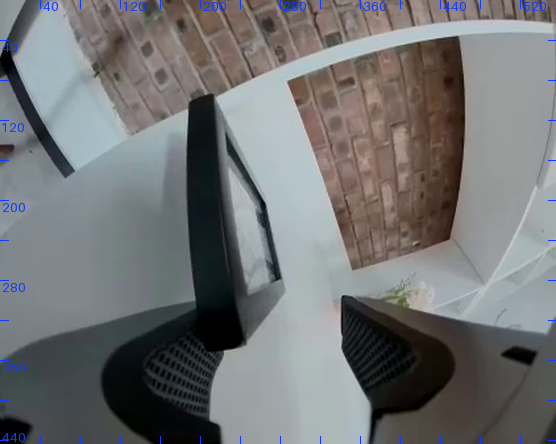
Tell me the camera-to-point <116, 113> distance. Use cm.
44.2 centimetres
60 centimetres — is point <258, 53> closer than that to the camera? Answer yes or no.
Yes
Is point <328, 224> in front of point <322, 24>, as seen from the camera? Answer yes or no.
No
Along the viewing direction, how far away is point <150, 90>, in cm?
40.7 centimetres
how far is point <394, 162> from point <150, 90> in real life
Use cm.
72.1 centimetres
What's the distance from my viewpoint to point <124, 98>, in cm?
41.5 centimetres
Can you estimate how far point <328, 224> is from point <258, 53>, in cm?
49.4 centimetres
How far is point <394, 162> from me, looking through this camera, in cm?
52.7 centimetres
